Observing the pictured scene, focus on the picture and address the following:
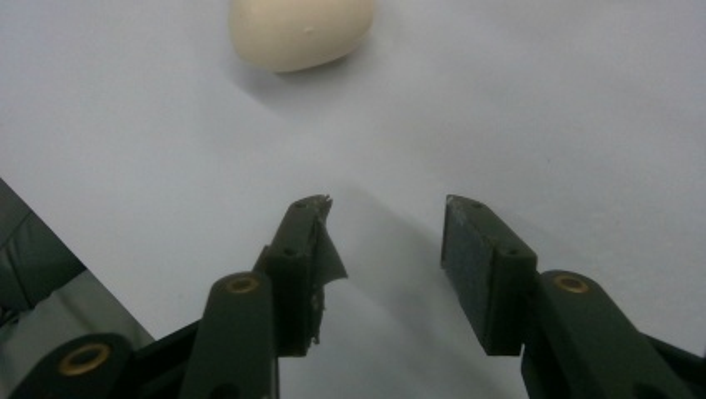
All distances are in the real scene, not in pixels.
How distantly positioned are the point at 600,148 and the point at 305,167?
103 mm

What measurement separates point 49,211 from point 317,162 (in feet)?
0.344

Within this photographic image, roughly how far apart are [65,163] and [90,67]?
0.044 metres

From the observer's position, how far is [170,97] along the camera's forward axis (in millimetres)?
144

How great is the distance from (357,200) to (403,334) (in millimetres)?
48

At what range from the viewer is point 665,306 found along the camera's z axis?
0.367 feet

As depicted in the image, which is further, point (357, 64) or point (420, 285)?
point (357, 64)

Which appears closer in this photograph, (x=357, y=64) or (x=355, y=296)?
(x=355, y=296)

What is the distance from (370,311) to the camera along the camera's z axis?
0.119 m

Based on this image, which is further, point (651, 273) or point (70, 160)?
point (70, 160)

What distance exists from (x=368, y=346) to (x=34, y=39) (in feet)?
0.631

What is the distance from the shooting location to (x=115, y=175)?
0.138m

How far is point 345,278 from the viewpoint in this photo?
123 millimetres

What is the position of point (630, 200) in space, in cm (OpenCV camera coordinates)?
(9.3, 0.0, 12.0)

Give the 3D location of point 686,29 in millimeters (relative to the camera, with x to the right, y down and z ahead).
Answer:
(122, -62, 132)

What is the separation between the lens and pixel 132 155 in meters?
0.139

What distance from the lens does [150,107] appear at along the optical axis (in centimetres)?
14.4

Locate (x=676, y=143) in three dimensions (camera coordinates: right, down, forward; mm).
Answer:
(111, -19, 123)

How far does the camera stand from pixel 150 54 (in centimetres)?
15.0

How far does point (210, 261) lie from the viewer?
12.8 centimetres

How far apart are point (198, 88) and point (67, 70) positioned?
0.199ft
